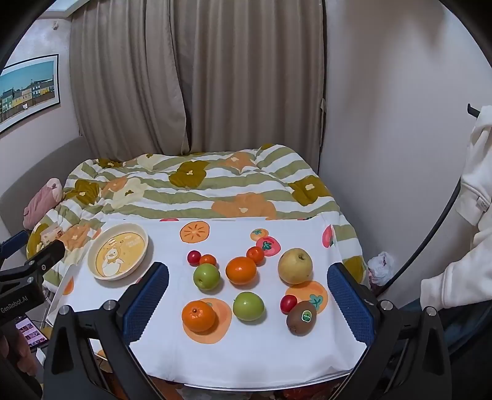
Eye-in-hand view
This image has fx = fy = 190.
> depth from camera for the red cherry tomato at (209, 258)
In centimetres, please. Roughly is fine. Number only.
38
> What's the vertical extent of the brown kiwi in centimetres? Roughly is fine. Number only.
4
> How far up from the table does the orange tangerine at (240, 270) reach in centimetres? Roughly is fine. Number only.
5
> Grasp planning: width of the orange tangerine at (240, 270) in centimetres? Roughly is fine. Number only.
6
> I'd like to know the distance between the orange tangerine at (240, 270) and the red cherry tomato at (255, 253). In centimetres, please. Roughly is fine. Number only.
6
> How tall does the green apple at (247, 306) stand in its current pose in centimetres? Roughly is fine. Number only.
5
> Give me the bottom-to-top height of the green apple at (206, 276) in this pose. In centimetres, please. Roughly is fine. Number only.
5
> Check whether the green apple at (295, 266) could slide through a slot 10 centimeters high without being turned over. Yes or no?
yes
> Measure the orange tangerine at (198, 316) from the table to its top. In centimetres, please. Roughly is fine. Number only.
4
